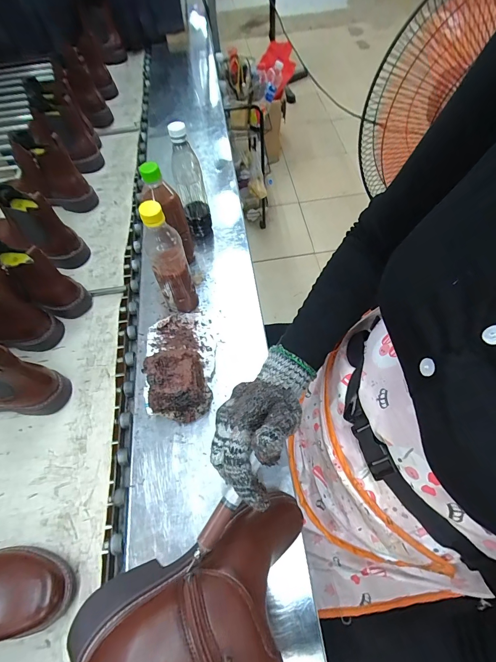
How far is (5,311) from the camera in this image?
1.700 ft

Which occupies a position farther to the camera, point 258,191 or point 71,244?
point 258,191

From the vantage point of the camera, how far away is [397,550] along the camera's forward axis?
1.057 feet

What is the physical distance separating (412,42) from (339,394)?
2.084 ft

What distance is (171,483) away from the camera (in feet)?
1.48

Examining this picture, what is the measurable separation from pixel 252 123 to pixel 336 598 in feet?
4.73

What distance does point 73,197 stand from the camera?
2.509ft

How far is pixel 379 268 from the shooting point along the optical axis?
314mm

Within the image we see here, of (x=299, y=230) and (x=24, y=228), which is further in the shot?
(x=299, y=230)

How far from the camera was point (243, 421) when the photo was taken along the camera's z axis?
0.991ft

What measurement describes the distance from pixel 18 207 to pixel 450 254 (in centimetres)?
73.0

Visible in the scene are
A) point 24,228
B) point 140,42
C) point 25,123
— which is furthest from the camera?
point 140,42

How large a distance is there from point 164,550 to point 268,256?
1374 millimetres

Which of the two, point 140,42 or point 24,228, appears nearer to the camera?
point 24,228

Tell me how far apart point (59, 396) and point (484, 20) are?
0.90 meters

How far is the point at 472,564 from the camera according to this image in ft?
0.95

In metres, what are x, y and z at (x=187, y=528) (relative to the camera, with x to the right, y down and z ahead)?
(-0.081, 0.263, 0.423)

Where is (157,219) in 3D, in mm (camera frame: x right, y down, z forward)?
(-123, -151, 433)

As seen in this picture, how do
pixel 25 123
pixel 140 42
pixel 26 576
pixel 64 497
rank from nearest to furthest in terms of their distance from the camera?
pixel 26 576
pixel 64 497
pixel 25 123
pixel 140 42

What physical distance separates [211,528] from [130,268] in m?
0.56

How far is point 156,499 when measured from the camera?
1.447ft

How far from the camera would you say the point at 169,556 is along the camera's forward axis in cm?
41.0

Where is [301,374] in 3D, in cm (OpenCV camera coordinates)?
(5.8, 4.8, 34.5)
